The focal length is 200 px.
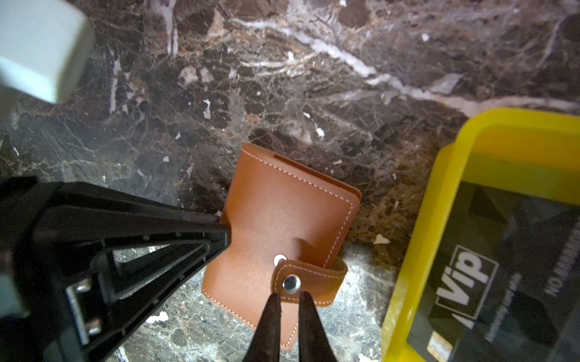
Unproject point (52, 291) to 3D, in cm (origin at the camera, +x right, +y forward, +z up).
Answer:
(-8.2, 7.1, -3.4)

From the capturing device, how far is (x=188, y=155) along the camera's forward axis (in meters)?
0.151

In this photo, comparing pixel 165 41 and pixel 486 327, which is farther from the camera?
pixel 165 41

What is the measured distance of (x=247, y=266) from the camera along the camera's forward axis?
12.8 cm

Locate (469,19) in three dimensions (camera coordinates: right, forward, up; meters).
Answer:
(0.087, 0.097, 0.075)

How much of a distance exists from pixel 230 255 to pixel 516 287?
0.445 feet

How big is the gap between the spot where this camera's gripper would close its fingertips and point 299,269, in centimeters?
1.6

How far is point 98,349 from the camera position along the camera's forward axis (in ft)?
0.288

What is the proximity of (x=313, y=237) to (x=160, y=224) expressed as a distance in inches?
3.05

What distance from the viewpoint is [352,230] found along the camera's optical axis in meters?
0.125

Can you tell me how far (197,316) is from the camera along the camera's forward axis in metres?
0.169

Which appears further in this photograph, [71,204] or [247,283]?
[247,283]

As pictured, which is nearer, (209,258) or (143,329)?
(209,258)

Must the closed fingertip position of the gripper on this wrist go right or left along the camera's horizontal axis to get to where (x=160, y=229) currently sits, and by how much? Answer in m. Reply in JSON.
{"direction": "left", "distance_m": 0.059}

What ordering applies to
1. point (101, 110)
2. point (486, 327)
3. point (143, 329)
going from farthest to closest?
point (143, 329), point (101, 110), point (486, 327)

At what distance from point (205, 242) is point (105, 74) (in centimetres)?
15.7

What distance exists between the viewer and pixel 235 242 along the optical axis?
129 millimetres

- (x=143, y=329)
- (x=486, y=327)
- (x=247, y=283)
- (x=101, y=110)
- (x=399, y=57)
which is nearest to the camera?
(x=486, y=327)

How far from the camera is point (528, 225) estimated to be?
2.97 inches

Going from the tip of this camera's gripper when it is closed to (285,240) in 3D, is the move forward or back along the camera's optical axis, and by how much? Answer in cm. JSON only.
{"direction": "forward", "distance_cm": 2.3}

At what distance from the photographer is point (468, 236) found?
0.091 meters

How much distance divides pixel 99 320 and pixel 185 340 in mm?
113

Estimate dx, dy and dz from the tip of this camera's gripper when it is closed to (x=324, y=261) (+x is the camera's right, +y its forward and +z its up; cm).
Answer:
(2.2, 1.9, 1.2)

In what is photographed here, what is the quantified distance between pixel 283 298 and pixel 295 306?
2.7cm

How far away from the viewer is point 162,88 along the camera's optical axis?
15.0cm

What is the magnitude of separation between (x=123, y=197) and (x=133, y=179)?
69 millimetres

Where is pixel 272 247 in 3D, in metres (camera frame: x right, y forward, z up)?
(-0.009, 0.120, -0.033)
